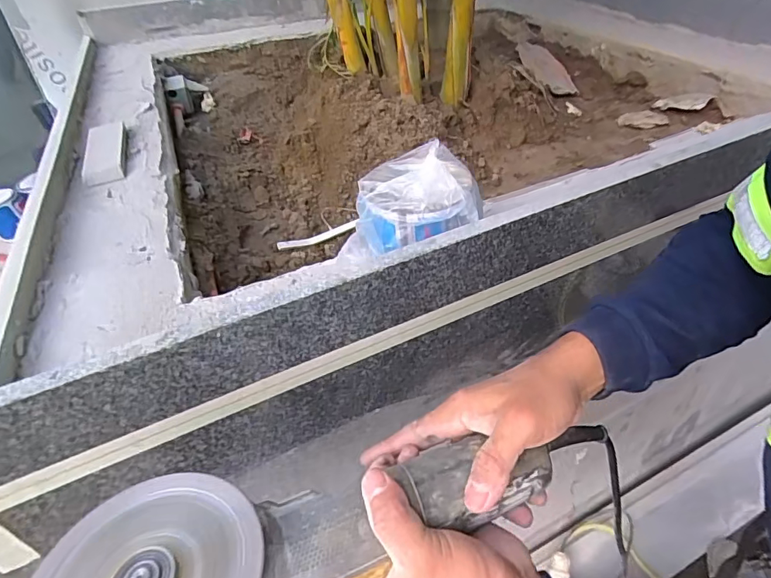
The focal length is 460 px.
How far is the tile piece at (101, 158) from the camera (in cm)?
82.8
